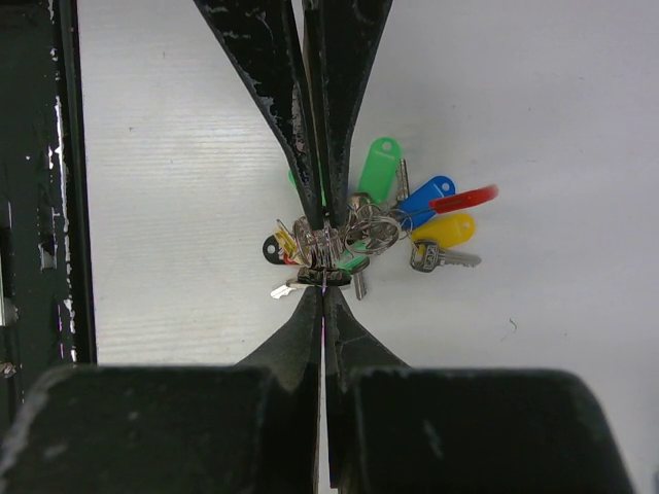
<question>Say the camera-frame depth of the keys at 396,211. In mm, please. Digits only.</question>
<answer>281</answer>
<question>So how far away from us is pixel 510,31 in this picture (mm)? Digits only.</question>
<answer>292</answer>
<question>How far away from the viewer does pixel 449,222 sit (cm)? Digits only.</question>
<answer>28.9</answer>
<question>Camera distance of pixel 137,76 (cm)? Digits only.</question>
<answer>28.4</answer>
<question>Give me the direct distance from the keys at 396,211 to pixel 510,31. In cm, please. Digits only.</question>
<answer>16.0</answer>
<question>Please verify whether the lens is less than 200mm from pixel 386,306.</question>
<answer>no</answer>
